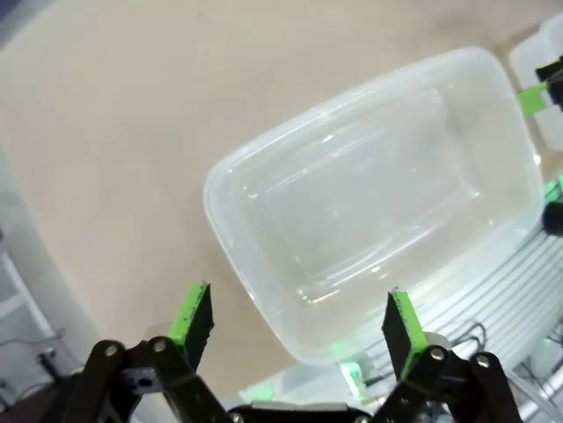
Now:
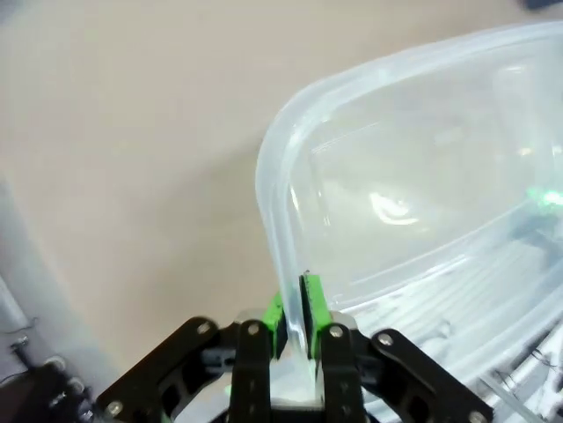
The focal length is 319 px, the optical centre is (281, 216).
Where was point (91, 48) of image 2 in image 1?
[102, 56]
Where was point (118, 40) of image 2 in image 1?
[127, 47]
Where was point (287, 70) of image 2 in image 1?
[290, 65]
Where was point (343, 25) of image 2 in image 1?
[344, 18]
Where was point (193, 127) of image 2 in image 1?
[201, 125]
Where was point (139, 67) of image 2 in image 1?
[147, 71]
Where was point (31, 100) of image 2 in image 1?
[48, 107]
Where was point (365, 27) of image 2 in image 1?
[366, 19]
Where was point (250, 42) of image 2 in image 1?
[252, 41]
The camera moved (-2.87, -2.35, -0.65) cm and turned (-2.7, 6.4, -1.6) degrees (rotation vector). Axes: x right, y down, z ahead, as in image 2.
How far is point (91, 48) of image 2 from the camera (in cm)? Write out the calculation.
In image 1: (102, 56)
Lens distortion: too large to triangulate
Depth ≈ 29.0 cm
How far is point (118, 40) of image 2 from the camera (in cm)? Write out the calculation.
In image 1: (127, 47)
Lens distortion: too large to triangulate
Depth ≈ 29.6 cm
